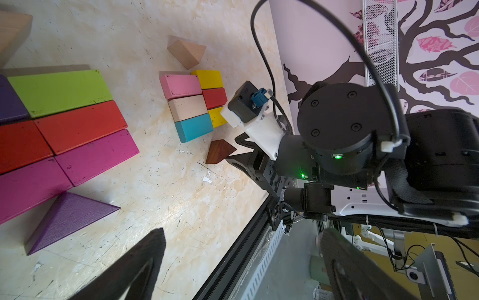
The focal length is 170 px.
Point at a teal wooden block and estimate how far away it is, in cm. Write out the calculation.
Pixel: (193, 127)
Edges: (191, 118), (197, 137)
Size in pixels = √((197 − 191)² + (137 − 118)²) = 20 px
Physical size ≈ 2.9 cm
Distance from the camera = focal length × physical size / size in pixels = 170 × 2.9 / 20 = 24.6 cm
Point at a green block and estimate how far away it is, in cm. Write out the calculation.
Pixel: (54, 93)
Edges: (58, 72), (62, 111)
Size in pixels = √((62 − 58)² + (111 − 72)²) = 39 px
Physical size ≈ 3.2 cm
Distance from the camera = focal length × physical size / size in pixels = 170 × 3.2 / 39 = 13.9 cm
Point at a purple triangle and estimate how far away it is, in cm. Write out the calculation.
Pixel: (75, 210)
Edges: (57, 198), (74, 232)
Size in pixels = √((74 − 57)² + (232 − 198)²) = 38 px
Physical size ≈ 2.9 cm
Distance from the camera = focal length × physical size / size in pixels = 170 × 2.9 / 38 = 13.0 cm
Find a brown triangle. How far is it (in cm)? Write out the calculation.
Pixel: (222, 149)
Edges: (206, 158), (228, 142)
Size in pixels = √((228 − 206)² + (158 − 142)²) = 27 px
Physical size ≈ 4.6 cm
Distance from the camera = focal length × physical size / size in pixels = 170 × 4.6 / 27 = 29.0 cm
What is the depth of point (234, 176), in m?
0.349
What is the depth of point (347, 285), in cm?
7.9
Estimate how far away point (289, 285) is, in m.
0.507
